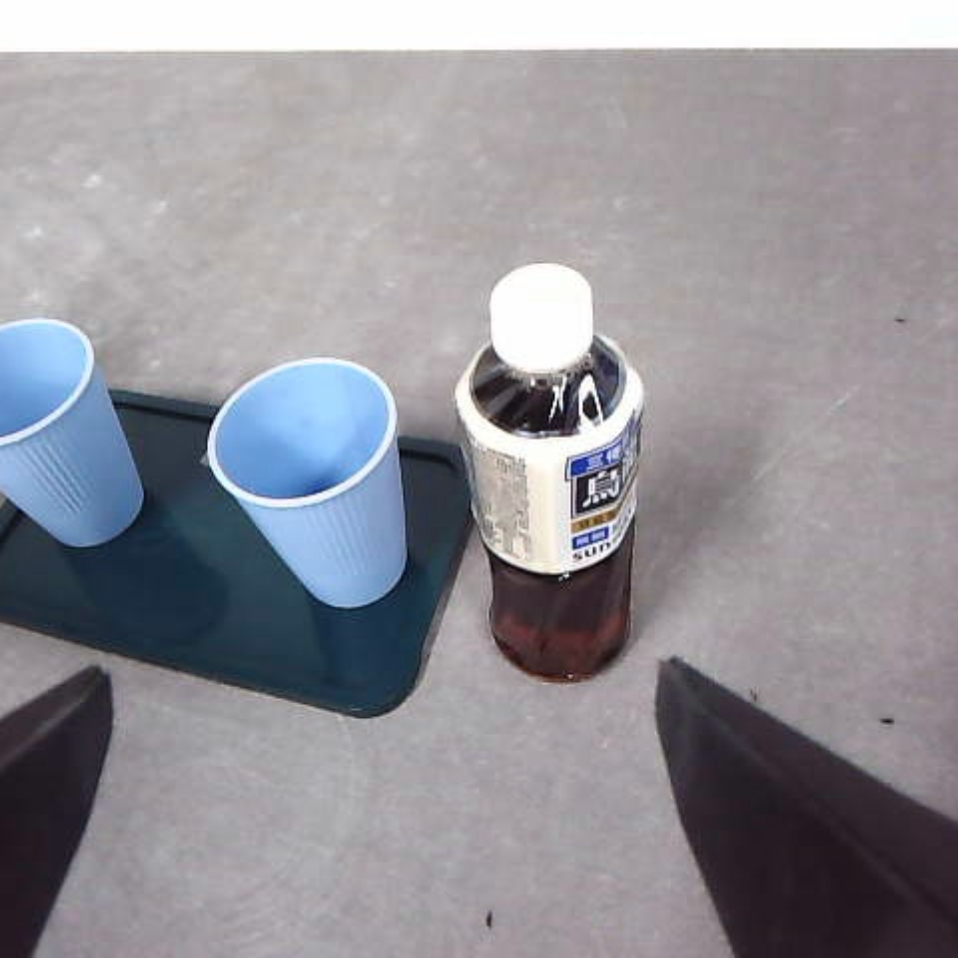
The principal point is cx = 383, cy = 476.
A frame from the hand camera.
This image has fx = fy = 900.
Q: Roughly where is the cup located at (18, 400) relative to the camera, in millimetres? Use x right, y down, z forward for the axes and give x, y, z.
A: (-192, -40, 477)
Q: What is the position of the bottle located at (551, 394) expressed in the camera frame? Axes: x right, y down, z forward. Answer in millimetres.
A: (53, -26, 282)
